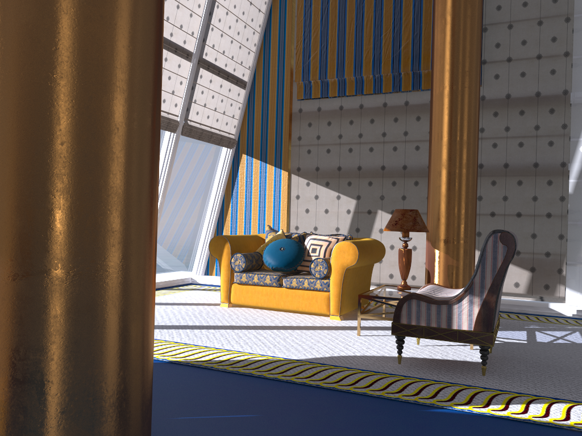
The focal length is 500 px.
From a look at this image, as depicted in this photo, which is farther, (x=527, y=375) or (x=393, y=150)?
(x=393, y=150)

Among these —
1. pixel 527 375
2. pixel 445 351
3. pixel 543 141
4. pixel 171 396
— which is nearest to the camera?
pixel 171 396

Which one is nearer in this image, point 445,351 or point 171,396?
point 171,396

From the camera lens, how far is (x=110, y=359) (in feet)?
3.86

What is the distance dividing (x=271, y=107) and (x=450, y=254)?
406 centimetres

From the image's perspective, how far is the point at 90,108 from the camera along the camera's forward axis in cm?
113

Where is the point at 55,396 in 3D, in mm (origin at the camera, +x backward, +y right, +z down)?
(-1099, -537, 378)

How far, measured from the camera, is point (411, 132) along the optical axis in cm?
704

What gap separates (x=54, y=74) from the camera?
1.09 m

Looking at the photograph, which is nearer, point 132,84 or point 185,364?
point 132,84

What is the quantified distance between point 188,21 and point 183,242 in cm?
2686

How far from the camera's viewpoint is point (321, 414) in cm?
262

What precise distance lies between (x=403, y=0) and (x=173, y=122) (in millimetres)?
3563

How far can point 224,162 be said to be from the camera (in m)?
8.10

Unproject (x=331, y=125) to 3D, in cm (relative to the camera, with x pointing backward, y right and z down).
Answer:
(-752, 44, -147)

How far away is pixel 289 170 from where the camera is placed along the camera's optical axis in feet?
25.6

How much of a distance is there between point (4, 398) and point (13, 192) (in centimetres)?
44

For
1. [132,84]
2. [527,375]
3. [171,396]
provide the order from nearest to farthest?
1. [132,84]
2. [171,396]
3. [527,375]

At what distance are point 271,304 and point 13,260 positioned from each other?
4.50m

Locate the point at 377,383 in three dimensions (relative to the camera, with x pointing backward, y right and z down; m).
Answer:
(-3.12, 0.47, 0.99)

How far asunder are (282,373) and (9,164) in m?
2.50

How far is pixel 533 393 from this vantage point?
3014 mm

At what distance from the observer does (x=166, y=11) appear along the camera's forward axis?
19.8 ft
